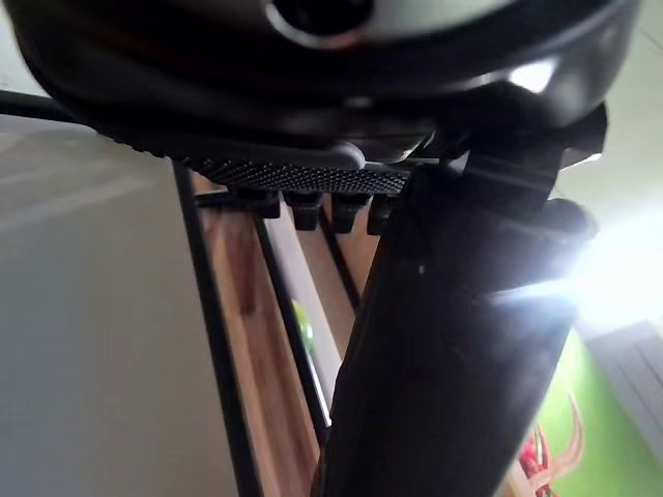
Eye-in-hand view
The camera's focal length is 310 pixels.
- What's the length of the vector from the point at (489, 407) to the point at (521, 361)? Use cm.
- roughly 1.0 centimetres
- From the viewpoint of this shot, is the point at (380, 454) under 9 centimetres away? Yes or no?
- yes
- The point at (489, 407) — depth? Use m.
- Close to 0.055 metres.
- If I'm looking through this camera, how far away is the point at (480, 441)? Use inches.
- Roughly 2.3 inches from the viewpoint.
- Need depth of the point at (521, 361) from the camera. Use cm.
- Looks like 5.3 centimetres.
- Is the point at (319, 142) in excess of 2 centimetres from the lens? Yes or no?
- yes
